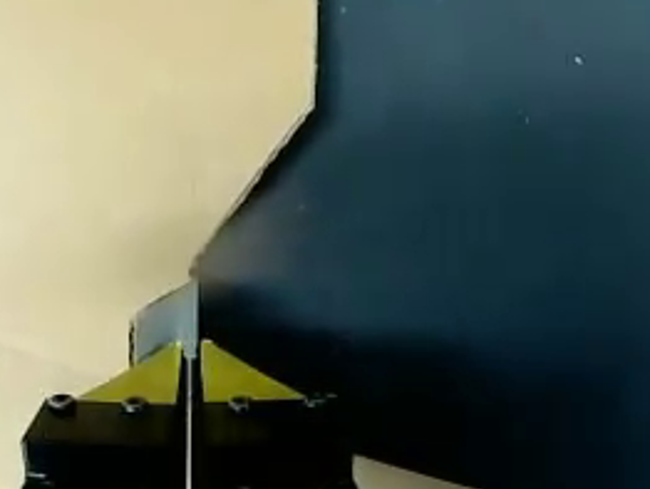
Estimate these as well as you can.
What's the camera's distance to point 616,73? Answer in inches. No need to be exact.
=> 4 in, roughly.
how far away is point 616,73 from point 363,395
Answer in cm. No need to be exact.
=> It comes to 10 cm.
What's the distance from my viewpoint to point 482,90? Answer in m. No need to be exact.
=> About 0.12 m.
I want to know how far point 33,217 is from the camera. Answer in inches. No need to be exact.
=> Looks like 7 in.
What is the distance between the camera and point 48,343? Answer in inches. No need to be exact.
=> Estimated at 6 in.
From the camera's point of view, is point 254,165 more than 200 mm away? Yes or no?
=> No.
